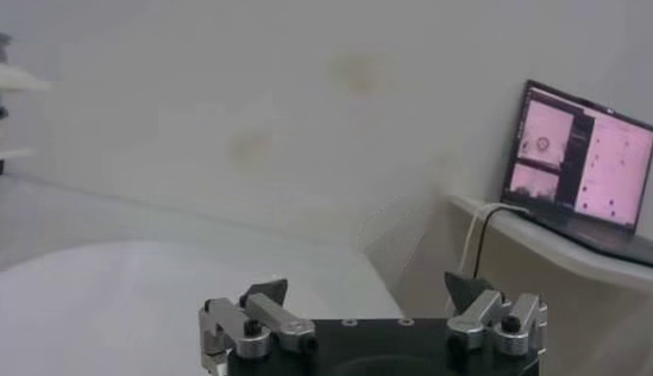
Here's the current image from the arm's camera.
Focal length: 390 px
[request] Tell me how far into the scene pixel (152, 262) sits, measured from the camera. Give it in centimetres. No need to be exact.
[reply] About 46 cm from the camera.
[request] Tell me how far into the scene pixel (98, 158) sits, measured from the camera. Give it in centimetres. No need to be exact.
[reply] About 66 cm from the camera.
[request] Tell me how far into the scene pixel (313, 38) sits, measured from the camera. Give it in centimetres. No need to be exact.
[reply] About 69 cm from the camera.
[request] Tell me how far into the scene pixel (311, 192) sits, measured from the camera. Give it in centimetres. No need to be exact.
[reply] About 74 cm from the camera.
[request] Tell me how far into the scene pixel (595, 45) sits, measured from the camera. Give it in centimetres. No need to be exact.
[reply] About 79 cm from the camera.
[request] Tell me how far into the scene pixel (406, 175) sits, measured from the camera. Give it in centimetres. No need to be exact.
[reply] About 77 cm from the camera.
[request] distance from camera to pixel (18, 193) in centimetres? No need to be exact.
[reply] Depth: 60 cm.
